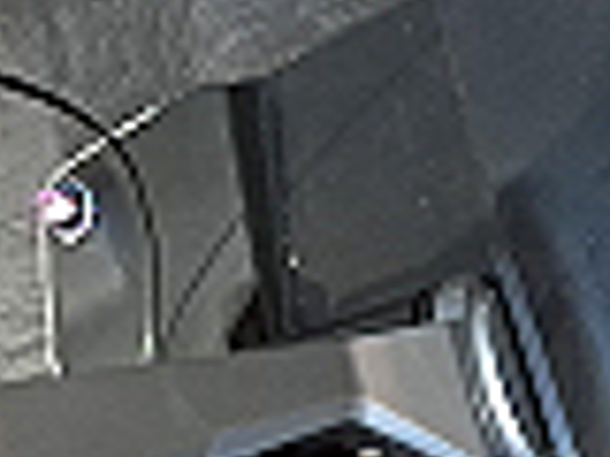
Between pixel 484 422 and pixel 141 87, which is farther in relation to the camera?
pixel 141 87

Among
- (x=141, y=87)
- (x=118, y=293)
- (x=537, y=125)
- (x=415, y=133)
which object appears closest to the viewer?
(x=537, y=125)

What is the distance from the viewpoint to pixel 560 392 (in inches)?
14.63

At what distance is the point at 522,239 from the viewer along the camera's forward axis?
40.6 cm

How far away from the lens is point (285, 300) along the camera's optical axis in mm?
520

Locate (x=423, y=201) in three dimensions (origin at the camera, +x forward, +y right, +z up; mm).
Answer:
(479, 87, 19)

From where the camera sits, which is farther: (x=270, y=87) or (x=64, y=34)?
(x=64, y=34)

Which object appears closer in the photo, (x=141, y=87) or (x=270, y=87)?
(x=270, y=87)

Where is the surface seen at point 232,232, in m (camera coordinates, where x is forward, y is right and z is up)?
(0.537, -0.054, -0.004)

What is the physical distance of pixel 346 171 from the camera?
20.80 inches

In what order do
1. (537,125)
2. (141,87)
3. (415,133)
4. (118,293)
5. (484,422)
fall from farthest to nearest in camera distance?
(141,87) > (118,293) > (415,133) > (537,125) > (484,422)

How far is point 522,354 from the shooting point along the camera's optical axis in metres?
0.36

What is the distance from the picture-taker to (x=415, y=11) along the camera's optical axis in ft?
1.76

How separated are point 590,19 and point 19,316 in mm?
898

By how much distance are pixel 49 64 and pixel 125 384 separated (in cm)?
100.1

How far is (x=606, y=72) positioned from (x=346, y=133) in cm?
20.9

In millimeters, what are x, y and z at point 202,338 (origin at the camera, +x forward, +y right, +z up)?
(531, -78, -87)

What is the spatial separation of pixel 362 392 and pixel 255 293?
0.868ft

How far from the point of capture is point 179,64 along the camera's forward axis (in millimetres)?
946

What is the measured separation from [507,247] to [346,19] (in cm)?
51.7

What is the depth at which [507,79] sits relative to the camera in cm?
43.5

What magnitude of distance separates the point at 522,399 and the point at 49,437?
0.841 feet

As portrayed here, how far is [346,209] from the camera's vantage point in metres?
0.52
